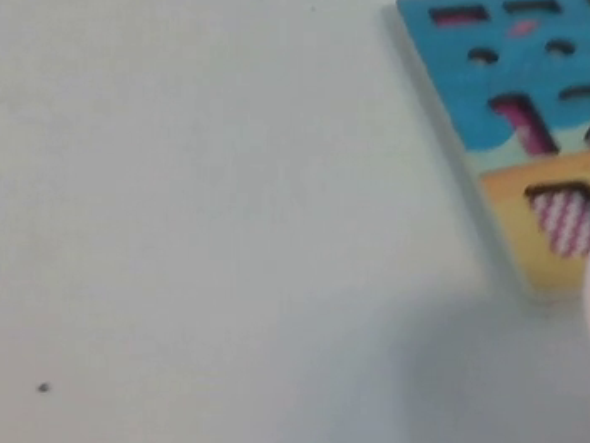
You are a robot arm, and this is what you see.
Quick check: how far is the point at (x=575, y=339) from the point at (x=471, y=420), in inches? 1.7 in
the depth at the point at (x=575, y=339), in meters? 0.294 m
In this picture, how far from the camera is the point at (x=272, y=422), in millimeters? 274 mm
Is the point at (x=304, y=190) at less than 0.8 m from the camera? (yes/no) yes
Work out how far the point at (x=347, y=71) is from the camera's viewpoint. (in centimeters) 40.1 cm
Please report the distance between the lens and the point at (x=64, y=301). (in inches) 12.1 in
